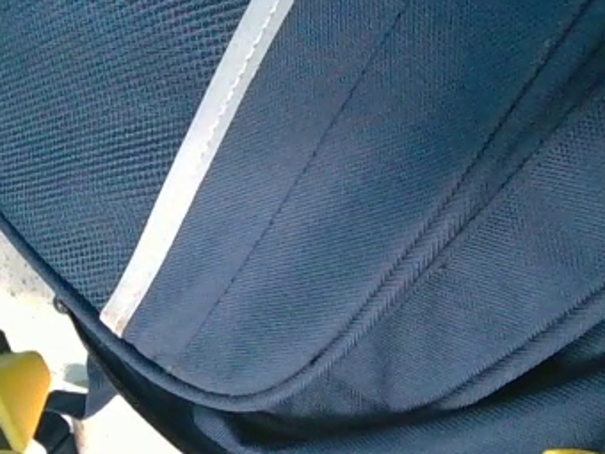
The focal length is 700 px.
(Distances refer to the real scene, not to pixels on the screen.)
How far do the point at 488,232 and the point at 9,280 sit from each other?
0.993ft

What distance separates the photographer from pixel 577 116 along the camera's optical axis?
134 millimetres

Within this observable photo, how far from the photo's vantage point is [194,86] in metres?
0.170

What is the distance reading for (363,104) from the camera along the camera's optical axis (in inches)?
5.85

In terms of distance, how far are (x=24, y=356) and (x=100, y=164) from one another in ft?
0.334

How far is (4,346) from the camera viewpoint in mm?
309

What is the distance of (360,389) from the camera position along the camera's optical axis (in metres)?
0.181

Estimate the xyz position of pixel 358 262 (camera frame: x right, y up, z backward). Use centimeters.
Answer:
(1.3, -0.8, -16.0)

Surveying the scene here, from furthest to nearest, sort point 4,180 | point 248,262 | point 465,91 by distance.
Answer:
point 4,180 > point 248,262 > point 465,91

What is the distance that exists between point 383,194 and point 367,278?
0.020m

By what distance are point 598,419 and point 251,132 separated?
0.322ft

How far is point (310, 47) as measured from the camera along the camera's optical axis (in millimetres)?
151

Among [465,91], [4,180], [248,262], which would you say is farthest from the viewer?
[4,180]

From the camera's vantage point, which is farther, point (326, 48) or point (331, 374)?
point (331, 374)

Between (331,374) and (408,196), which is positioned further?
(331,374)

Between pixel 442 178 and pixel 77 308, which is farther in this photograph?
pixel 77 308

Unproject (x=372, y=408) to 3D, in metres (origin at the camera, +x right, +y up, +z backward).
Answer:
(0.018, -0.047, -0.181)

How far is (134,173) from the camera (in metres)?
0.188

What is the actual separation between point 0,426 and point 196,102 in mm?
140

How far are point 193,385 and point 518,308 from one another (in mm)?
96

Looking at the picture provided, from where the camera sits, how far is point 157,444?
1.037 ft

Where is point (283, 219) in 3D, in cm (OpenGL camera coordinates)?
(-0.5, 0.2, -16.6)

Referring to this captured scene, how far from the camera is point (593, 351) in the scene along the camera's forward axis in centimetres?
15.4
